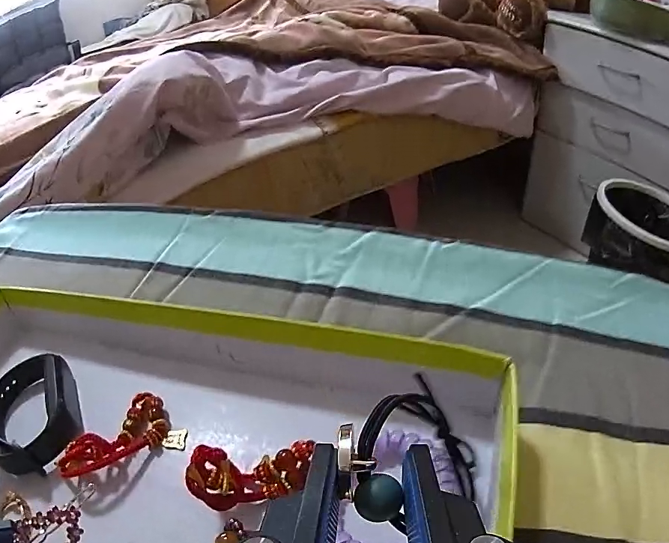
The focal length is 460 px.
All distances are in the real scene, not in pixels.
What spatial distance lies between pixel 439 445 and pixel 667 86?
3.025 feet

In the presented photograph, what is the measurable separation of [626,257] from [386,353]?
73.6 centimetres

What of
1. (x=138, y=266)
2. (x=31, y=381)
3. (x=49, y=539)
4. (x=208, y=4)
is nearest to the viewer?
(x=49, y=539)

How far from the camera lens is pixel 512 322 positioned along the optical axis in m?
0.204

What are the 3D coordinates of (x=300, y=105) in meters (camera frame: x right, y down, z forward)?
(-0.061, -0.289, 0.766)

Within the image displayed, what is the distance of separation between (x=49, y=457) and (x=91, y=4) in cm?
287.6

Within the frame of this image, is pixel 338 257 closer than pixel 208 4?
Yes

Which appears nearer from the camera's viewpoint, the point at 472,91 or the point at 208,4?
the point at 472,91

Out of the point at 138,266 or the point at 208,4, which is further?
the point at 208,4

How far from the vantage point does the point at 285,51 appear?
2.649 ft

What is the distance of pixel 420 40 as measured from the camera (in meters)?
0.929

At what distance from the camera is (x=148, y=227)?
0.297 metres

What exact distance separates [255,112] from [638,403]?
2.355 ft

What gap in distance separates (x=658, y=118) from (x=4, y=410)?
41.84 inches

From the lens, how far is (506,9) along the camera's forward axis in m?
0.889

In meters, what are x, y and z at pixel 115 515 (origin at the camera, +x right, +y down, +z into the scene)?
(-0.086, 0.089, 0.144)

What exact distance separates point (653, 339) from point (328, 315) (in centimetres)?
16.3

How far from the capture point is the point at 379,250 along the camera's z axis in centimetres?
25.1

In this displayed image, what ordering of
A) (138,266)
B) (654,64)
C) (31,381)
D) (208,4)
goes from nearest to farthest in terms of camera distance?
(31,381) → (138,266) → (654,64) → (208,4)

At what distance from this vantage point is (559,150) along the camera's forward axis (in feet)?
3.253

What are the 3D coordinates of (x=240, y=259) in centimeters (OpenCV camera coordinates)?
(-5.4, -0.8, 26.0)

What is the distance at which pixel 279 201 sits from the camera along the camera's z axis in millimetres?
789

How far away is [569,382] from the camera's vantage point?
0.174m
